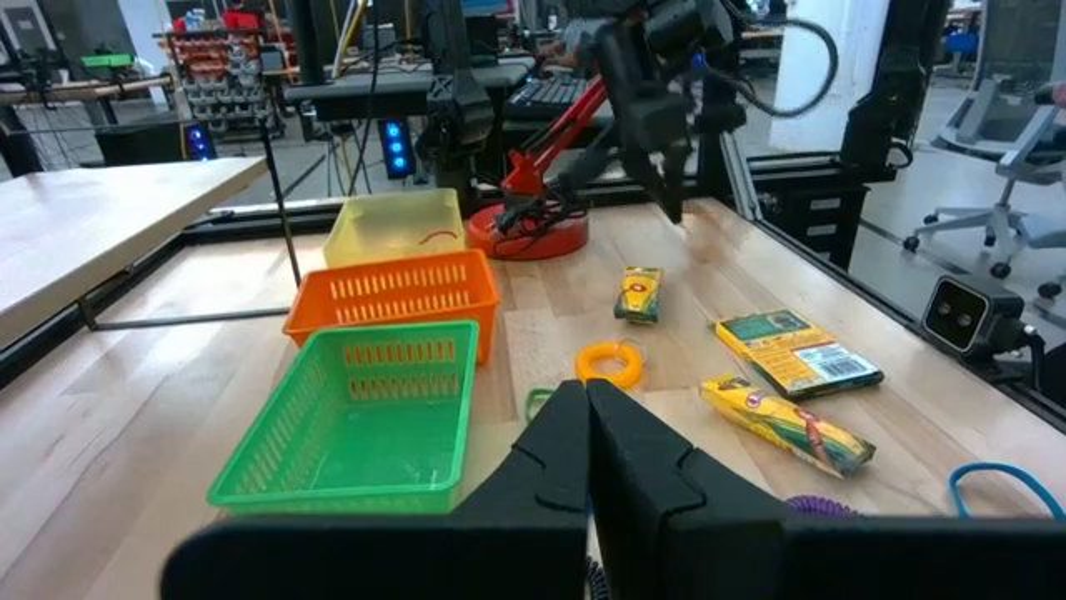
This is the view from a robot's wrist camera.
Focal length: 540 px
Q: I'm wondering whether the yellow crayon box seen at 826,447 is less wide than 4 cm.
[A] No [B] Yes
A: B
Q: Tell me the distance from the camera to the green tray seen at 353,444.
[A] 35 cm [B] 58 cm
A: A
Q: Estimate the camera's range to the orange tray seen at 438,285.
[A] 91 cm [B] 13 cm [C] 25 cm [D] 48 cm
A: D
